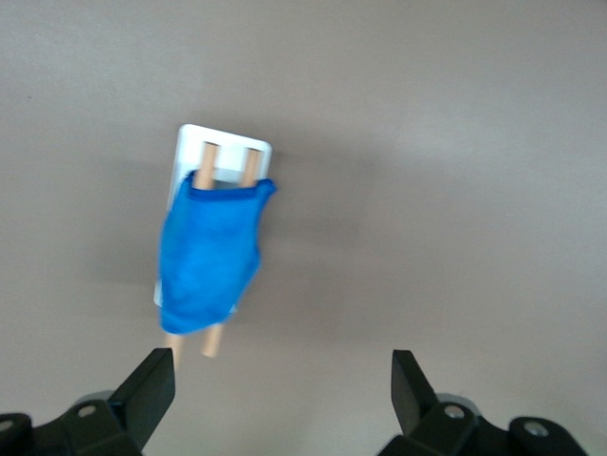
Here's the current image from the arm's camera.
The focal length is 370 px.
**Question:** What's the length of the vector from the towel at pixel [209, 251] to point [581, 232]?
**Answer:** The distance from the towel at pixel [209, 251] to point [581, 232] is 625 mm.

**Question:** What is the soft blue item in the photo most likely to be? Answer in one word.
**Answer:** Cloth

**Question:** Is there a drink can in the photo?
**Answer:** No, there is no drink can in the photo.

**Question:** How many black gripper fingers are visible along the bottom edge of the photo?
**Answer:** Two gripper fingers

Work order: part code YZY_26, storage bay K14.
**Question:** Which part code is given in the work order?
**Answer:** Part code YZY_26

